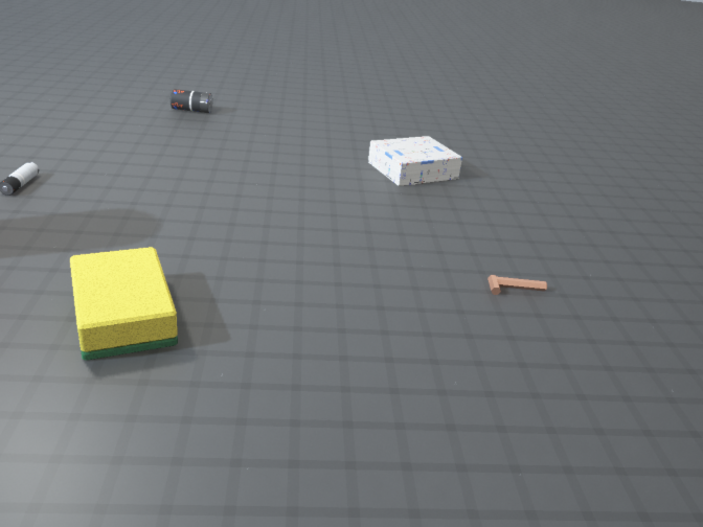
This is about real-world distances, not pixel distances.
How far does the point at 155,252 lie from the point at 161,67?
65.2 centimetres

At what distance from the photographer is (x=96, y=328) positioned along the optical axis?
410 millimetres

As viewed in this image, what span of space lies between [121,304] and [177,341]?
43mm

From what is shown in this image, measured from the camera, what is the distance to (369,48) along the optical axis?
131.9cm

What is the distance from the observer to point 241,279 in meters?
0.521

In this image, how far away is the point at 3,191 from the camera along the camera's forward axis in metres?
0.607

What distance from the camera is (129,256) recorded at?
1.583 ft

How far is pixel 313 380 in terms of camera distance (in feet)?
1.390

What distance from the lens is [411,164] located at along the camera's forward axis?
0.708m

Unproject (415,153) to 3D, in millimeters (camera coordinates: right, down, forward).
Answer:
(72, -124, 732)

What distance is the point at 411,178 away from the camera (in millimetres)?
718

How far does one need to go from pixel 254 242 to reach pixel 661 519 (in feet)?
1.227

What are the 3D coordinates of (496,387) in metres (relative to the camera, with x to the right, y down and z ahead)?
(0.097, 0.083, 0.434)

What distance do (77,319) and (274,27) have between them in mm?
1137

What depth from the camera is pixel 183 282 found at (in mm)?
509

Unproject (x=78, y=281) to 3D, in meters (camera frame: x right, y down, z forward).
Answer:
(-0.187, 0.013, 0.448)
